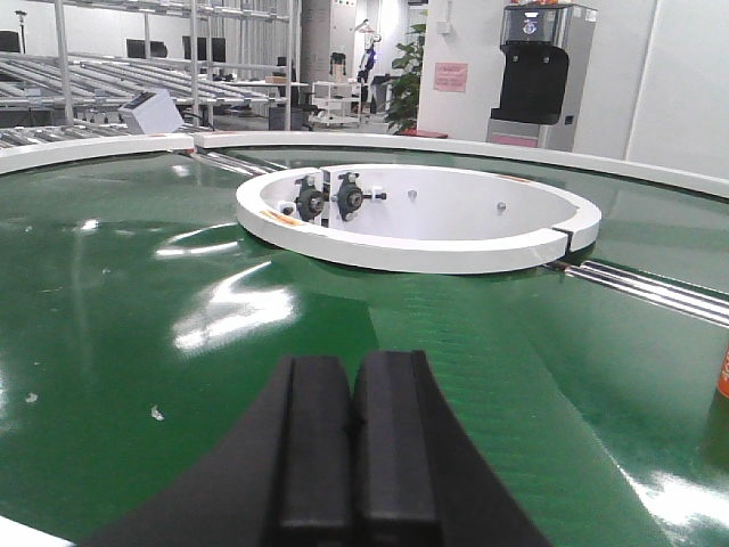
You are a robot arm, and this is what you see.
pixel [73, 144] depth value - 123 cm
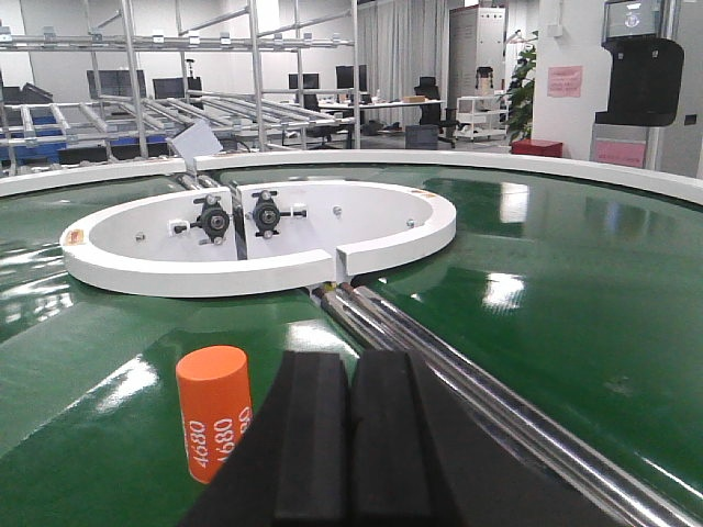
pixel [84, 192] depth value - 133 cm
